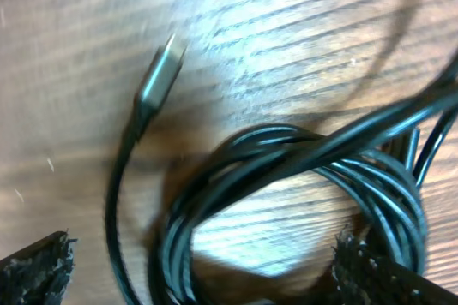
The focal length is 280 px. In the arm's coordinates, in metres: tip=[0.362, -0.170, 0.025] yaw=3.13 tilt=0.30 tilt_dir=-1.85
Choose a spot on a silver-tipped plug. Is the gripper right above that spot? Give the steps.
Silver-tipped plug: at (165, 68)
Going straight down, the gripper lands at: (202, 226)
Offset right in the picture ≈ -0.016 m
Offset up in the picture ≈ 0.063 m
Picture right, in the arm's axes = (cos(yaw), sin(yaw)) = (cos(3.13), sin(3.13)) = (-1.000, 0.012)
Picture up, in the arm's axes = (-sin(yaw), cos(yaw)) = (-0.012, -1.000)
Move = offset right · picture right + offset up · picture up = -0.016 · (-1.000, 0.012) + 0.063 · (-0.012, -1.000) = (0.015, -0.063) m
Goal = tip + move = (0.362, -0.170) + (0.015, -0.063) = (0.377, -0.233) m
Distance to move = √(0.015² + (-0.063)²) = 0.065 m
Lined up (within 0.02 m)? 0.065 ≥ 0.02, so no
